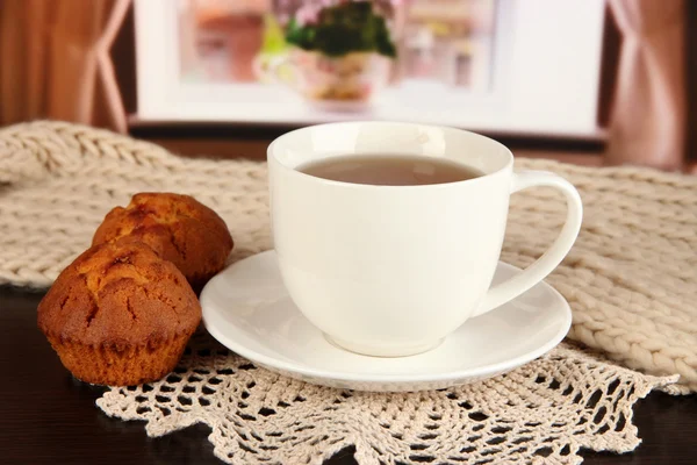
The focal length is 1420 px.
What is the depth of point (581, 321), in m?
0.586
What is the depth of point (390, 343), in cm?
54.4
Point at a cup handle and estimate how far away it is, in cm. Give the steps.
Position in the image: (551, 252)
Endpoints: (481, 314), (566, 180)
Apparent span = √((566 − 481)² + (314 − 180)²) = 159 px
True span ≈ 6.2 cm
Distance from the camera = focal length × true span / apparent span = 1420 × 6.2 / 159 = 55.4 cm
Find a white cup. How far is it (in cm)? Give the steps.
Position in the image: (399, 236)
Endpoints: (273, 234), (575, 238)
Apparent span = √((575 − 273)² + (238 − 234)²) = 302 px
True span ≈ 11.3 cm
Distance from the camera = focal length × true span / apparent span = 1420 × 11.3 / 302 = 53.1 cm
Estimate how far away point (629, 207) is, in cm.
73.1
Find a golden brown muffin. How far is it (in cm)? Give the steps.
Position in the image: (120, 315)
Endpoints: (38, 323), (200, 307)
Apparent span = √((200 − 38)² + (323 − 307)²) = 163 px
True span ≈ 6.1 cm
Distance from the camera = focal length × true span / apparent span = 1420 × 6.1 / 163 = 53.1 cm
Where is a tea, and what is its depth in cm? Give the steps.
Position in the image: (388, 169)
Endpoints: (297, 169), (481, 173)
Apparent span = √((481 − 297)² + (173 − 169)²) = 184 px
True span ≈ 7.4 cm
Distance from the camera = focal length × true span / apparent span = 1420 × 7.4 / 184 = 57.1 cm
